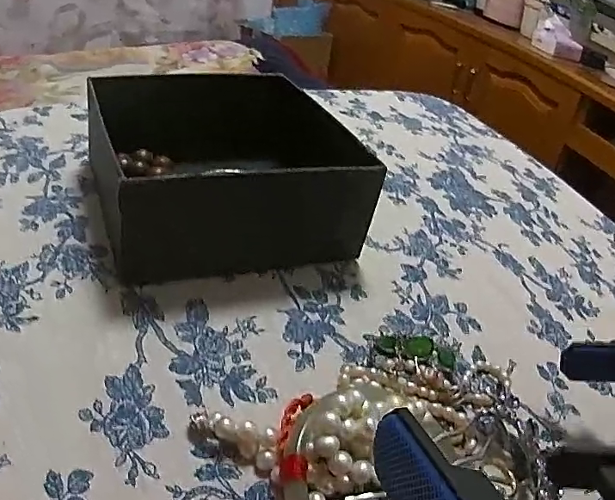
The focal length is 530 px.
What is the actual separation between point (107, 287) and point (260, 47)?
1.46 meters

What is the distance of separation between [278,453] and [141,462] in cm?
4.7

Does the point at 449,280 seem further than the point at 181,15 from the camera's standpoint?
No

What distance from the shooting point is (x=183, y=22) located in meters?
2.09

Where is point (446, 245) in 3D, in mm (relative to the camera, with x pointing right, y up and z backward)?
(87, 3, -322)

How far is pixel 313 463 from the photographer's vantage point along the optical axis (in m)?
0.16

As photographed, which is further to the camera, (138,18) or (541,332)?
(138,18)

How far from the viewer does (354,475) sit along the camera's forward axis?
0.16m

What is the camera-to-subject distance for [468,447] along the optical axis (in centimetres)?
20.0

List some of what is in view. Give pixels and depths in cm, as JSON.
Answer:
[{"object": "black open box", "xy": [237, 193], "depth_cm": 22.3}, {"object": "wooden sideboard", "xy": [470, 64], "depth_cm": 152.6}]

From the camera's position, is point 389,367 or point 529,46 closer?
point 389,367

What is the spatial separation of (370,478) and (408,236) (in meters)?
0.18

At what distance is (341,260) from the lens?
28.1 centimetres

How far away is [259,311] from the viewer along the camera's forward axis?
9.41 inches

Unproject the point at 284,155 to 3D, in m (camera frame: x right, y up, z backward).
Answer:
(-0.014, 0.062, -0.345)

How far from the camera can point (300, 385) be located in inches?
8.26

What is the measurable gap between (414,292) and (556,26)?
149.5 cm

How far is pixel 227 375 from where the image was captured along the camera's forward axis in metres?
0.20
